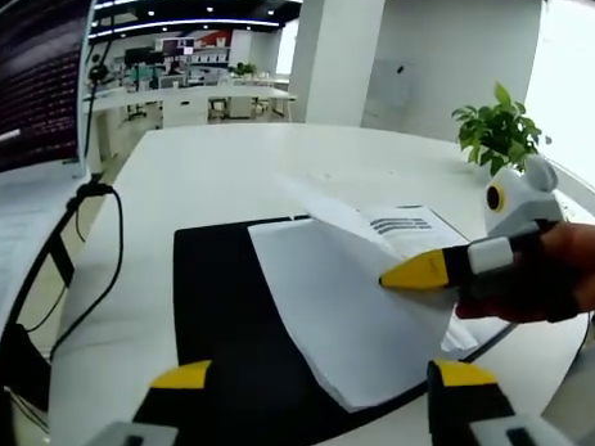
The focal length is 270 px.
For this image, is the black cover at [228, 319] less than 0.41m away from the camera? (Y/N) Y.
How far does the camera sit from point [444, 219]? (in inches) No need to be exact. 20
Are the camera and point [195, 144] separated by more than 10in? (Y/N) Y.
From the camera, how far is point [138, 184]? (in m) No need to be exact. 0.50
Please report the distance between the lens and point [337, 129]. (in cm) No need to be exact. 111
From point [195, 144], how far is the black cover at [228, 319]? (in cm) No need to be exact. 64
